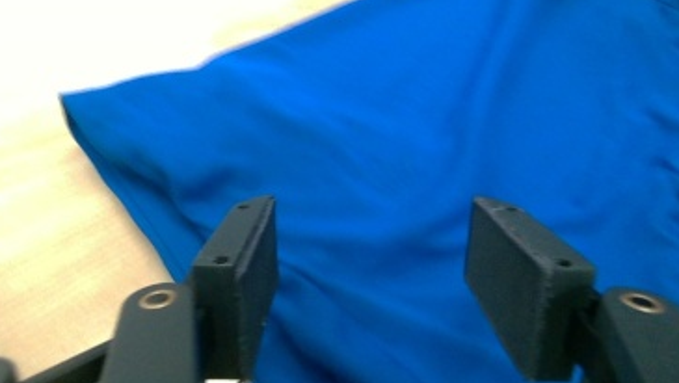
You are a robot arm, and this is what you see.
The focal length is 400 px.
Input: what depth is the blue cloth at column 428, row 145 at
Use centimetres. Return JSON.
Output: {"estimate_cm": 17.1}
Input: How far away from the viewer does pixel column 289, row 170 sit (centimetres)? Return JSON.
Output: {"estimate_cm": 15.7}
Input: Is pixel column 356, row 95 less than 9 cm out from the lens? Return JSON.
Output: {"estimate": false}
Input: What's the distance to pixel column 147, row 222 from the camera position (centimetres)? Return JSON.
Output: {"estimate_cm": 14.0}
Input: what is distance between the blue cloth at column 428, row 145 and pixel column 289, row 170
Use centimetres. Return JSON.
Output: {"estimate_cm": 6.0}
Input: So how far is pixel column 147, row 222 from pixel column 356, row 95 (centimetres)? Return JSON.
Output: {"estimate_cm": 10.1}
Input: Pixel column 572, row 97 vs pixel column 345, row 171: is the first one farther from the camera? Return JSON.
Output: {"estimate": true}
